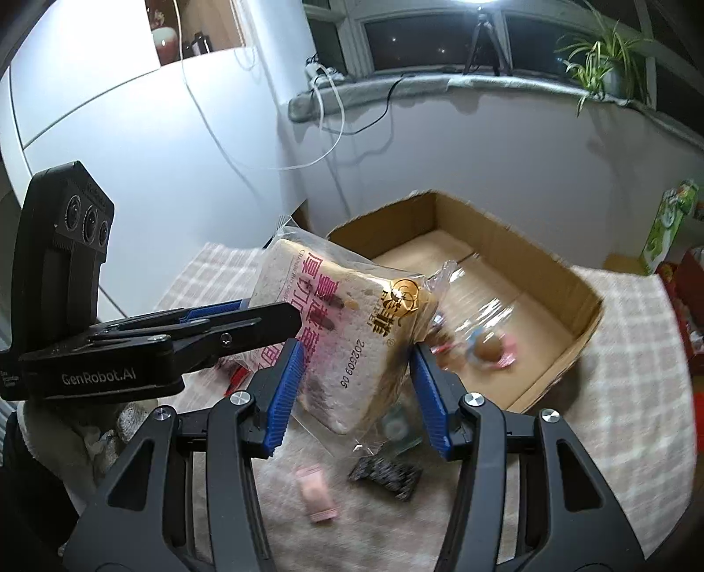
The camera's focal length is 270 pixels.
Report the depth value at point (263, 497). Report lengths in meters.
Looks like 0.160 m.

So which is further, point (451, 383) or point (173, 203)?
My answer is point (173, 203).

I'm wondering how far point (413, 239) is from the cardboard box at (584, 325). Report lengths in meters.
roughly 0.240 m

Looking at this photo, what's the depth of point (322, 339)? Report lengths in meters.
About 0.118 m from the camera.

